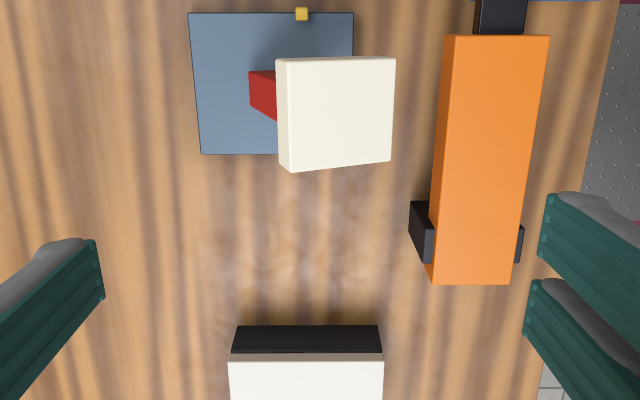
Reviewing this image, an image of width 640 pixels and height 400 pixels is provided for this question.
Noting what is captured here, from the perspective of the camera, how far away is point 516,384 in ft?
2.048

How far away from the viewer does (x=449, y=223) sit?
1.456 feet

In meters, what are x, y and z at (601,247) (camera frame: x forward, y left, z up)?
(0.098, -0.060, -0.010)

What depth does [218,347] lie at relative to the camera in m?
0.601

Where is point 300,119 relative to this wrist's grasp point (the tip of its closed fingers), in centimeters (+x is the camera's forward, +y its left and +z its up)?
(17.5, 1.2, 7.2)

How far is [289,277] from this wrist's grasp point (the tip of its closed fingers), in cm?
44.4

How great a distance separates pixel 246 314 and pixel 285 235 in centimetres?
12.2

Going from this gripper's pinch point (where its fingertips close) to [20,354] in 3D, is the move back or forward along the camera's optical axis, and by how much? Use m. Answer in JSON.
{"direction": "back", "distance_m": 0.035}

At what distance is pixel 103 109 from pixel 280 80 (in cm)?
27.8

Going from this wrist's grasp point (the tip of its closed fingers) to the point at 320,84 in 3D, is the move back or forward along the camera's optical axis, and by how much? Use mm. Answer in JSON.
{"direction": "forward", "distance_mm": 172}

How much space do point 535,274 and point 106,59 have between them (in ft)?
1.792

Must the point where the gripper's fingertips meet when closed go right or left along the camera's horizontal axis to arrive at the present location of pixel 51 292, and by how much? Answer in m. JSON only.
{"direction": "left", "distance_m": 0.060}

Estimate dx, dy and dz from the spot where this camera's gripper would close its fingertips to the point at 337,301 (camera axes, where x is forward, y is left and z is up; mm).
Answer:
(448, -23, -109)

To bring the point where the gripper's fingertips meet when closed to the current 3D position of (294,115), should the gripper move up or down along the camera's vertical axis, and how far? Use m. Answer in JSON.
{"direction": "up", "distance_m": 0.074}

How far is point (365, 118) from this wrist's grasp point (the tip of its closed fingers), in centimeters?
21.0

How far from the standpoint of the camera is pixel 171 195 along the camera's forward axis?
0.526 m

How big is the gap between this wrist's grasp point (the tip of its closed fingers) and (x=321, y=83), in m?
0.196

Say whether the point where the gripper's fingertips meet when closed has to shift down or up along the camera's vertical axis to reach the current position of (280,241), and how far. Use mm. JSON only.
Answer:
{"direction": "down", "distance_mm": 31}

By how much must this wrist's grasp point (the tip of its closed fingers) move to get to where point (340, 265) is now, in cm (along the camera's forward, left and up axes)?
(43.0, -2.5, -6.1)

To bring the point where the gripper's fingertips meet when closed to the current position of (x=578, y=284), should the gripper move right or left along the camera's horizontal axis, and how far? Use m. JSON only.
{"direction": "right", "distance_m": 0.061}
